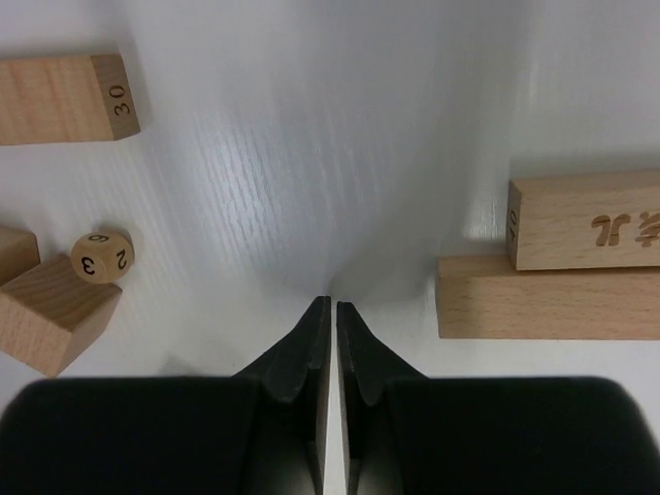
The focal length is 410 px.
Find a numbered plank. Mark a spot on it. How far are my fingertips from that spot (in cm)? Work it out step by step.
Where the fingertips would meet: at (329, 311), depth ≈ 14.9 cm
Numbered plank: at (56, 98), depth ≈ 12.2 cm
Ahead = object depth − fingertip depth = 12.2 − 14.9 = -2.7 cm
Right of the fingertips ≈ -8.3 cm
Down from the fingertips ≈ -6.8 cm
Distance = √(ahead² + right² + down²) = √((-2.7)² + (-8.3)² + (-6.8)²) = 11.1 cm
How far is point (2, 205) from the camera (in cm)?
15.9
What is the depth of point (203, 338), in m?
0.172
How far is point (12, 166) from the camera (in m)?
0.150
